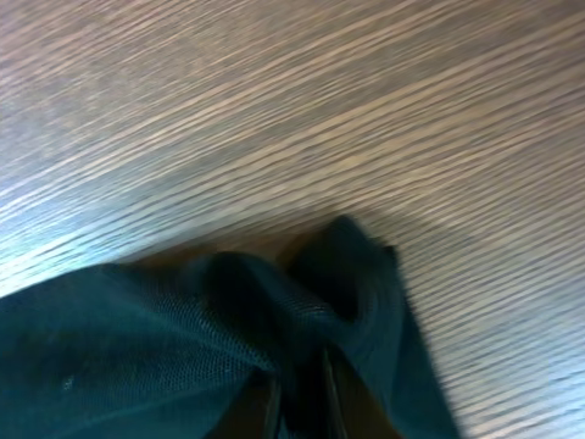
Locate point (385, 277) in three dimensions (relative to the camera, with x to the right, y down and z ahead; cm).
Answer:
(3.2, 2.0, 13.4)

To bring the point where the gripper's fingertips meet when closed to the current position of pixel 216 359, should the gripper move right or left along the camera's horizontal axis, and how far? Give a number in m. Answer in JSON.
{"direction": "left", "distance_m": 0.031}

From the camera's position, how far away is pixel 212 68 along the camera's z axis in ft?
0.479

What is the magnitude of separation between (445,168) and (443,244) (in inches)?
1.03

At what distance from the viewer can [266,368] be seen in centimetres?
7.8

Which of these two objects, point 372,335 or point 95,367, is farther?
point 95,367

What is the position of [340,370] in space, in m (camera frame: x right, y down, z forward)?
(0.009, 0.029, 0.076)

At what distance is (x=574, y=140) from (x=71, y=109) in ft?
0.598

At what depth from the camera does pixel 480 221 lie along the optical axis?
0.435 ft

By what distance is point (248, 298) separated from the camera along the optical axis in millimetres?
139

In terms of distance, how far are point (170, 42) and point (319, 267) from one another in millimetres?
100

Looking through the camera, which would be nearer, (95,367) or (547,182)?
(547,182)

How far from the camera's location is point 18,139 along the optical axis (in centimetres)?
15.7

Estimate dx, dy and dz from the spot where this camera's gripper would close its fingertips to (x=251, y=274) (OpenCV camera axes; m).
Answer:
(-0.018, -0.015, 0.045)

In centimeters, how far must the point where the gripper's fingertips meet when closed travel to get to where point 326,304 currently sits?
3.9

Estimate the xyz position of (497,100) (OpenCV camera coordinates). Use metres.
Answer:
(0.070, -0.041, 0.132)

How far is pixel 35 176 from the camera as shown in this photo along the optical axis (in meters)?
0.156

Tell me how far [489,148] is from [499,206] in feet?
0.067

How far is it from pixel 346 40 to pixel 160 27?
0.070 metres

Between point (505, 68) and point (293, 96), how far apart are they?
0.242ft

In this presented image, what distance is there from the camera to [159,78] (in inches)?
5.87

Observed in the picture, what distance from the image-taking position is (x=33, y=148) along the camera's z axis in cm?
15.6

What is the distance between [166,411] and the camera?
15.0 cm

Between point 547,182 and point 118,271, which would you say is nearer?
point 547,182

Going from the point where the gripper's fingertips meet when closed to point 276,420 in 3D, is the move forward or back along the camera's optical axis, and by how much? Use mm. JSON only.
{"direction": "back", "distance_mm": 33}
